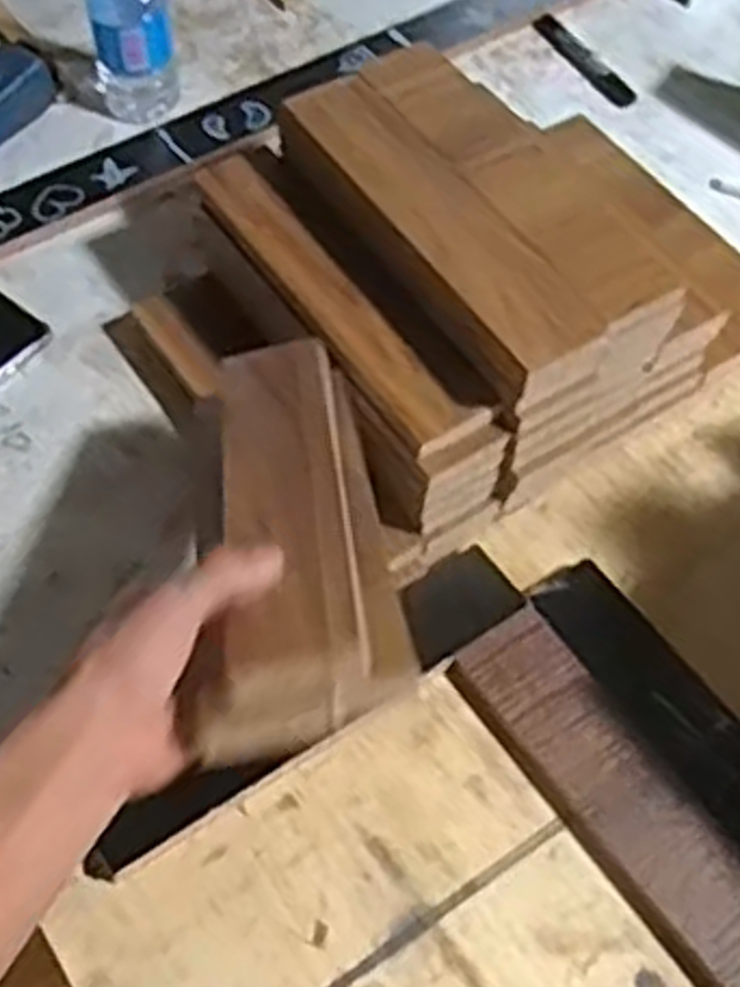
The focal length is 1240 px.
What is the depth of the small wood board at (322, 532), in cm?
63.2
